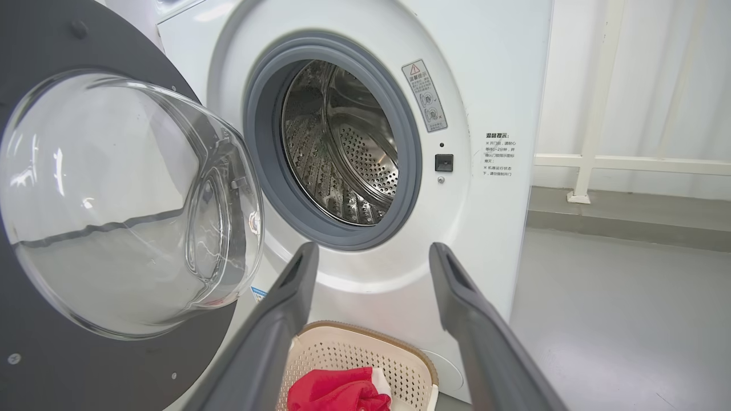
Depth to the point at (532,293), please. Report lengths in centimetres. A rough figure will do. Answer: Approx. 79 cm.
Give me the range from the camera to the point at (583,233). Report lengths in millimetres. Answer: Approx. 1018 mm.
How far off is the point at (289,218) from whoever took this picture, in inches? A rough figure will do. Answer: Approx. 22 in.
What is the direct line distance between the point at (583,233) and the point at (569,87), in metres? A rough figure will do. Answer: Approx. 0.56 m.
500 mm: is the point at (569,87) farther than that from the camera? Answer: Yes.
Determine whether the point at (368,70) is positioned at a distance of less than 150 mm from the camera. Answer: No.
